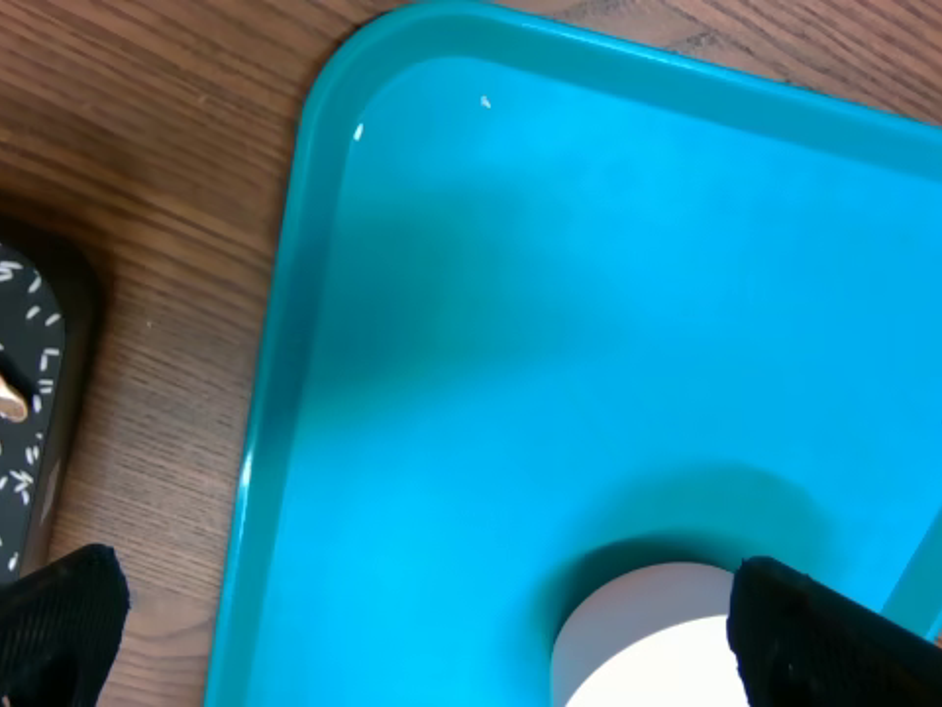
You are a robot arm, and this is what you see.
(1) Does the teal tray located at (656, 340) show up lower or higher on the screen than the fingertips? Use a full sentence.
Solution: The teal tray located at (656, 340) is higher in the photo.
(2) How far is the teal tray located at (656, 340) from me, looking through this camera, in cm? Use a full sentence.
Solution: The camera depth at the teal tray is 23.8 centimetres.
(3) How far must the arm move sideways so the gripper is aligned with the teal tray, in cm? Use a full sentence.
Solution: Compared with the fingertips, the teal tray sits off to the side by 8.5 centimetres to the right.
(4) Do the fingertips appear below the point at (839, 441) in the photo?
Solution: Yes.
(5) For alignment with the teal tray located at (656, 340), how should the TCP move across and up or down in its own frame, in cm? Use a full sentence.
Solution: In gripper coordinates, pointing the fingers straight at the teal tray located at (656, 340) calls for a shift of 8.5 centimetres to the right and 2.8 centimetres down.
